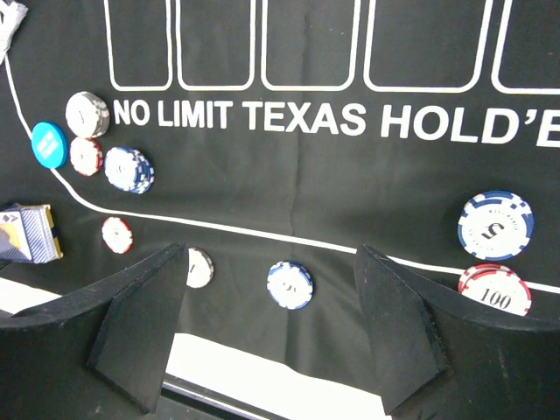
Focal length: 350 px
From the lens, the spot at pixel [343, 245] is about 27.5 cm away.
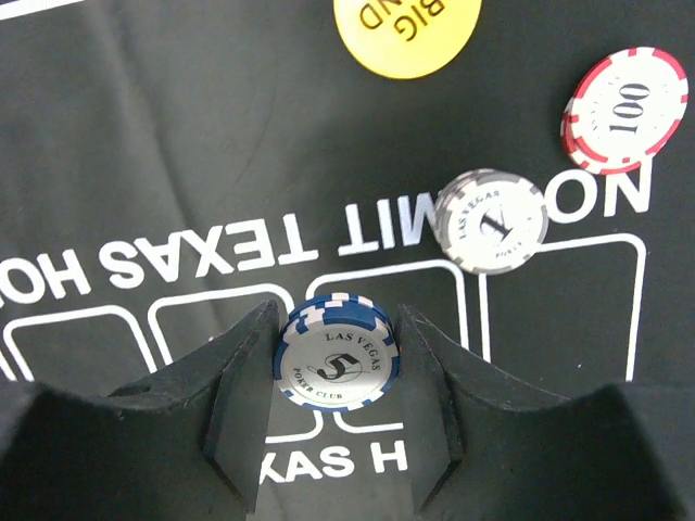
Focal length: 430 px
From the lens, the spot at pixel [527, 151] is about 16.8 cm away.
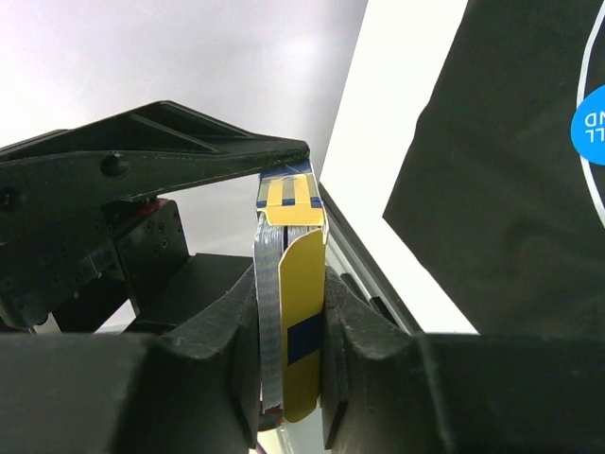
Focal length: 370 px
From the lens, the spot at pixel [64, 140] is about 13.9 cm away.
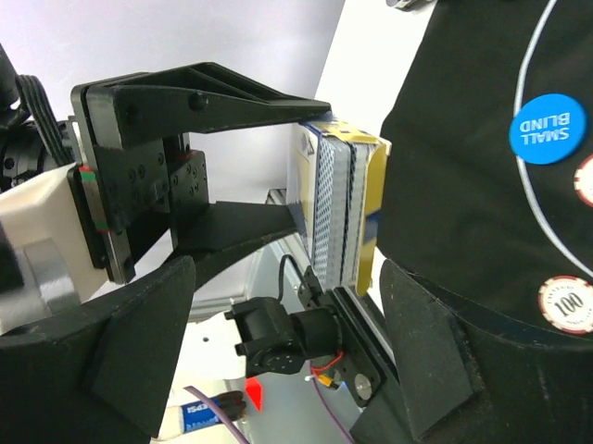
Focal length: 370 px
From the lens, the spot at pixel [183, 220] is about 22.0 cm away.
